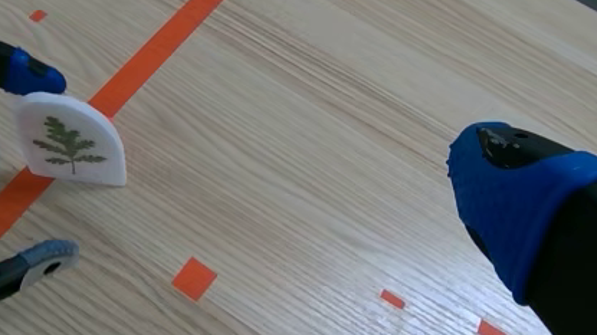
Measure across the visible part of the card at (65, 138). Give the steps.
Actual size ~ 5.5 cm
Edges: (18, 133), (122, 144)
Apparent size = sqrt((122 - 18)**2 + (144 - 133)**2) = 105 px
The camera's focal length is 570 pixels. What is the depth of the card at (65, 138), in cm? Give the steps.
Depth = focal length * actual size / apparent size = 570 * 5.5 / 105 = 29.9 cm
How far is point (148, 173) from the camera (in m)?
0.353
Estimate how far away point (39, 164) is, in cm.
32.0
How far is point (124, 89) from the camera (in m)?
0.379
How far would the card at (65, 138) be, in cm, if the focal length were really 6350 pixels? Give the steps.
Depth = focal length * actual size / apparent size = 6350 * 5.5 / 105 = 332.6 cm
